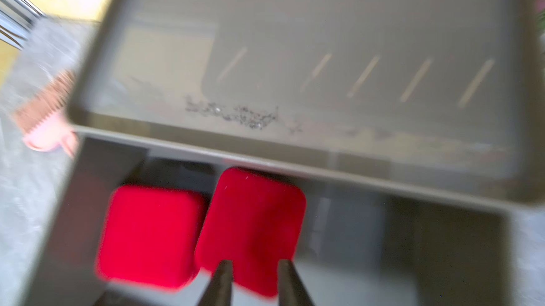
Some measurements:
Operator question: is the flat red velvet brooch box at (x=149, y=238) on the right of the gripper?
Nope
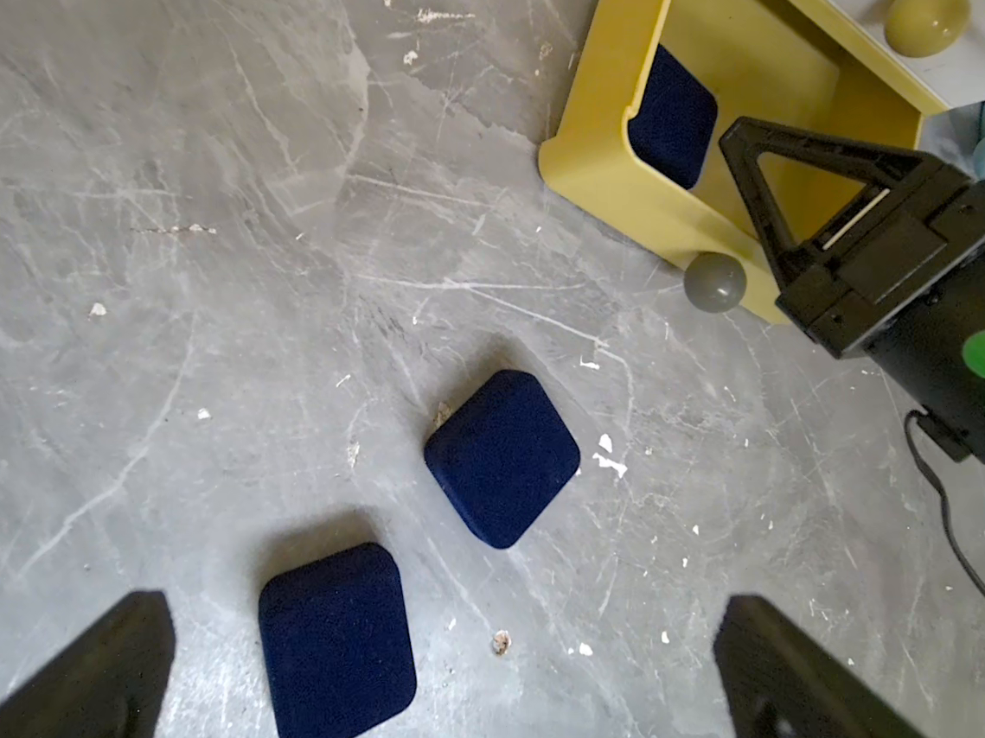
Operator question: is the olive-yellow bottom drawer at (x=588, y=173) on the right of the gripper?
Yep
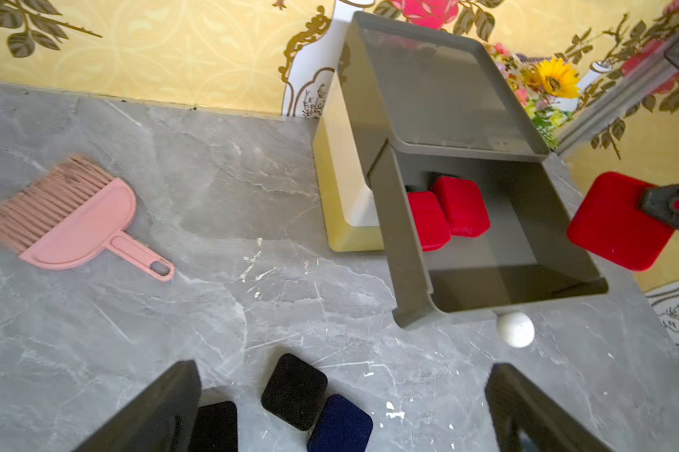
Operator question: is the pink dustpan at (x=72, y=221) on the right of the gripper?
Nope
